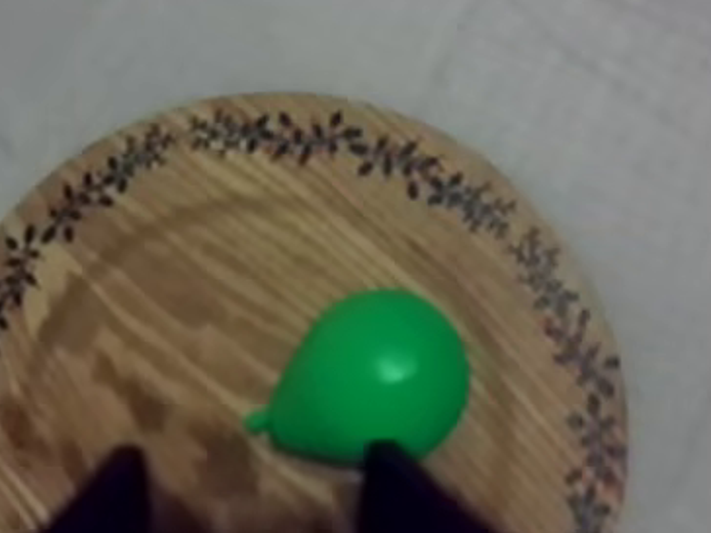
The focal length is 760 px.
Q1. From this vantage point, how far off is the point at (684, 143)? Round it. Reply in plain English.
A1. From the lens, the point at (684, 143) is about 34 cm away.

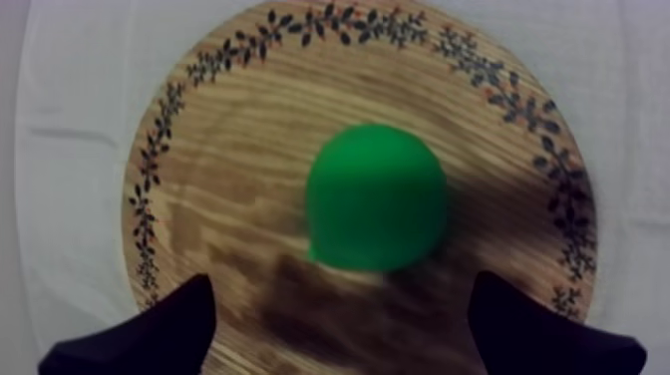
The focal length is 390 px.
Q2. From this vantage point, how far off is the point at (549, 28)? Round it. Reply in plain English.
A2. From the lens, the point at (549, 28) is about 18 cm away.

